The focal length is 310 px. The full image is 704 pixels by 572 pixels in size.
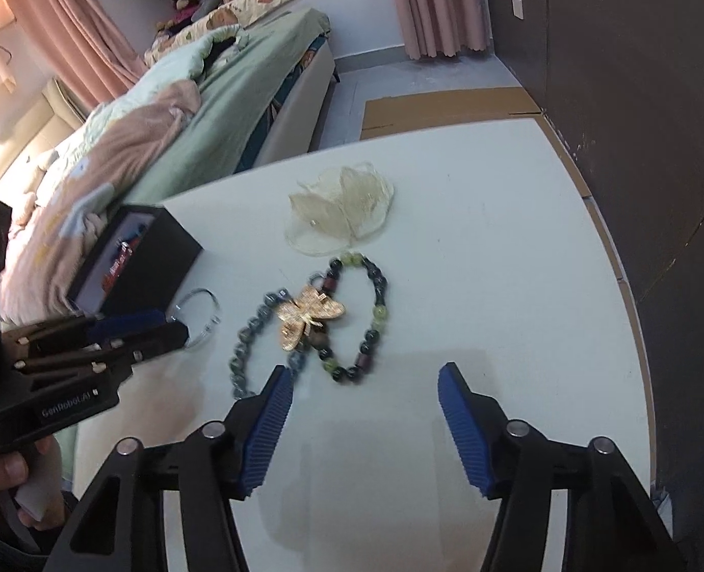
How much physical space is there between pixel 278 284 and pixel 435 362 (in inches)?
4.59

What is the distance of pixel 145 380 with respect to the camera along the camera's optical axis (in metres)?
0.21

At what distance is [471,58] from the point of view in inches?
47.73

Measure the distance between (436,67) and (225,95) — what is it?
117.5cm

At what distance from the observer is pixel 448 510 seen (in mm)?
112

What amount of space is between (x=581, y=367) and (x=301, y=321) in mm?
155

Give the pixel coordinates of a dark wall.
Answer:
(670,92)

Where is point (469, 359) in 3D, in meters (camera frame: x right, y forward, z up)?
(0.059, 0.146, -0.037)

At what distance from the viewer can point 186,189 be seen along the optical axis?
1.374 ft

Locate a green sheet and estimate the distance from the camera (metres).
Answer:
(242, 107), 0.565 metres

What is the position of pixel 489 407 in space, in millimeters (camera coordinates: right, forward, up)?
(41, 84, -37)

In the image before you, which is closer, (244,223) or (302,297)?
(302,297)

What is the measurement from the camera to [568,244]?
15.4 cm

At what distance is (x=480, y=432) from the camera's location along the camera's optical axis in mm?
73

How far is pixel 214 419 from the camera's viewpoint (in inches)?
6.81

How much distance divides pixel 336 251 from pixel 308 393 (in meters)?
0.10

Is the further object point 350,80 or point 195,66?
point 350,80

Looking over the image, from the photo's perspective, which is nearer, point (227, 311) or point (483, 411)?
point (483, 411)

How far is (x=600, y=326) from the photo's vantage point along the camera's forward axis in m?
0.13
